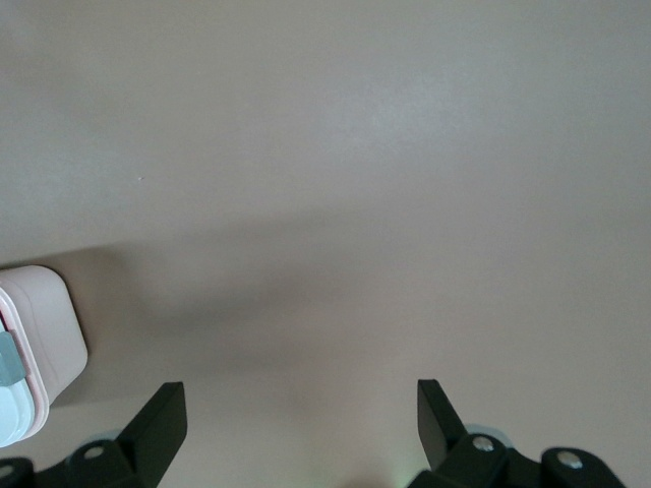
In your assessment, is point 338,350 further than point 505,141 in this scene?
Yes

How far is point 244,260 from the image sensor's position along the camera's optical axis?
605 mm

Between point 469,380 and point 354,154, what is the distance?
40.6 cm

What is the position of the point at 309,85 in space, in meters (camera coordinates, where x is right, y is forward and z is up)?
(-0.025, 0.549, 0.224)

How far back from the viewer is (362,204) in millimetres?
582

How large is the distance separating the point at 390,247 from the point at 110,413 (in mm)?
553

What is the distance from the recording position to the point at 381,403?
65.0 cm

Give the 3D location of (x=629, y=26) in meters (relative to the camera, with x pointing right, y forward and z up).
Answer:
(0.401, 0.521, 0.291)

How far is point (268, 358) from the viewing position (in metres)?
0.639

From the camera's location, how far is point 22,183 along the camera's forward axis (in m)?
0.591

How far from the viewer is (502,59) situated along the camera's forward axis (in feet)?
1.751

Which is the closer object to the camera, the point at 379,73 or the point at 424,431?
the point at 424,431

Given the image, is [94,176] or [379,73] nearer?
[379,73]

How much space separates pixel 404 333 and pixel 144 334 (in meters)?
0.419

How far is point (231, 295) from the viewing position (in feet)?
2.028

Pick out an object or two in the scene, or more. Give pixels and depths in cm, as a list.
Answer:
- box [36,325]: 52.6 cm

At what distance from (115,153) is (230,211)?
18.9cm

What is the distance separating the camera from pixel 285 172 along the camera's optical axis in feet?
1.888
